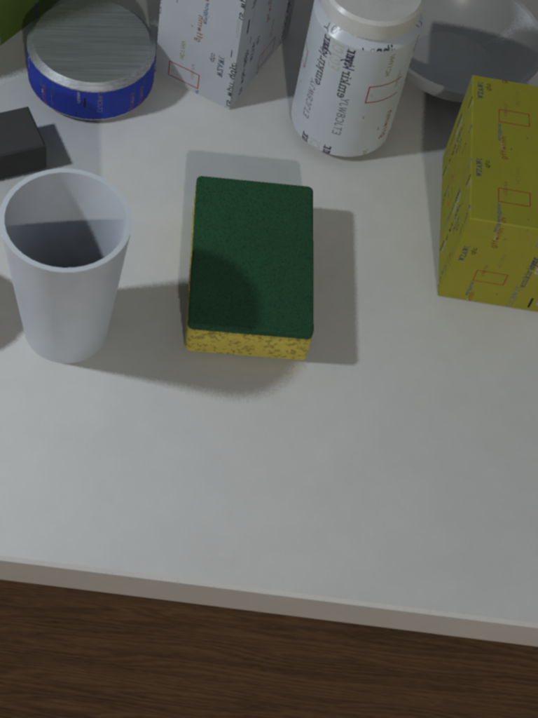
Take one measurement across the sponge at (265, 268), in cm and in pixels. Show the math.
Actual size: about 7.4 cm
Opposite edges: (190, 264), (312, 271)
Size in pixels = sqrt((312 - 190)^2 + (271 - 264)^2) = 122 px
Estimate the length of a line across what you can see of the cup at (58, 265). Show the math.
Actual size: about 6.6 cm
Opposite edges: (11, 277), (126, 250)
Size in pixels = sqrt((126 - 11)^2 + (277 - 250)^2) = 118 px
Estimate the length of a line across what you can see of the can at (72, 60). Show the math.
Actual size: about 8.3 cm
Opposite edges: (27, 60), (155, 60)
Size in pixels = 155 - 27 = 128 px
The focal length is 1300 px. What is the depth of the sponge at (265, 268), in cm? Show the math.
Distance from the camera = focal length * actual size / size in pixels = 1300 * 7.4 / 122 = 78.9 cm
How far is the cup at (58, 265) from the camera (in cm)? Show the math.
Distance from the camera = focal length * actual size / size in pixels = 1300 * 6.6 / 118 = 72.7 cm
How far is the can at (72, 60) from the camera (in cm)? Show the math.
Distance from the camera = focal length * actual size / size in pixels = 1300 * 8.3 / 128 = 84.3 cm
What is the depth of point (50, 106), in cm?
85.8
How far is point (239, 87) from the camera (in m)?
0.882
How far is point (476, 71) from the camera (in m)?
0.931
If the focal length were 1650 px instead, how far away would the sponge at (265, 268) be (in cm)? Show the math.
Distance from the camera = focal length * actual size / size in pixels = 1650 * 7.4 / 122 = 100.1 cm
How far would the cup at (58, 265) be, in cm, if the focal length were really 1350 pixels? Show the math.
Distance from the camera = focal length * actual size / size in pixels = 1350 * 6.6 / 118 = 75.5 cm
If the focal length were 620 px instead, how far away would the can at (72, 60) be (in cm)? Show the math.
Distance from the camera = focal length * actual size / size in pixels = 620 * 8.3 / 128 = 40.2 cm
